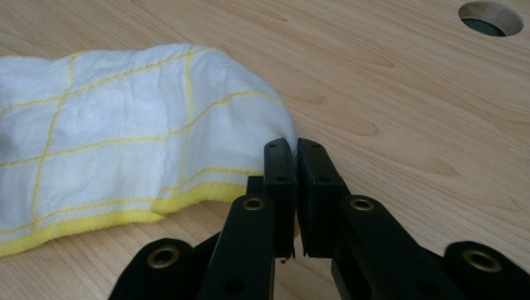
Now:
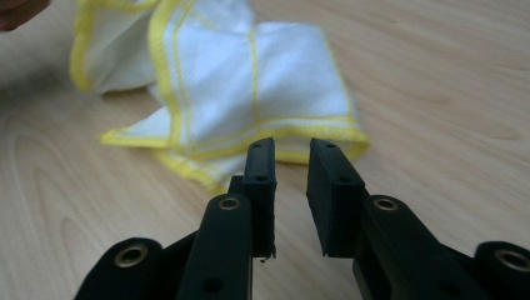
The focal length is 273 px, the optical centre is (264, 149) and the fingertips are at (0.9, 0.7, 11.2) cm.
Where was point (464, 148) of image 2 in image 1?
[331, 147]
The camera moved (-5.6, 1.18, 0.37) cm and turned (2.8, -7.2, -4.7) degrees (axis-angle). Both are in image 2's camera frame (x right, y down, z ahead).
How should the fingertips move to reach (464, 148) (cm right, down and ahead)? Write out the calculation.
Match in image 1: (331, 147)
Lens distortion: small
With the camera's turn undone = (331, 147) rotated by (-2.8, 7.2, 4.7) degrees = (368, 168)
Disparity in x = 368 − 464 = -96 px
Pixels from centre = 368 − 264 = 104 px
Depth = (focal length × move right − pixels from centre × move ahead) ÷ disparity = (273 × (-5.6) − 104 × 0.37) ÷ (-96) = (-1528.8 − 38.48) ÷ (-96) = -1567.28 ÷ (-96) = 16.3 cm
Right of the camera ≈ 12.1 cm
Down from the camera ≈ -0.1 cm
Offset = (right, down, depth) − fingertips = (12.1, -0.1, 16.3) − (0.9, 0.7, 11.2) = (11.2, -0.8, 5.1) cm
Is that point where the fingertips would close? no
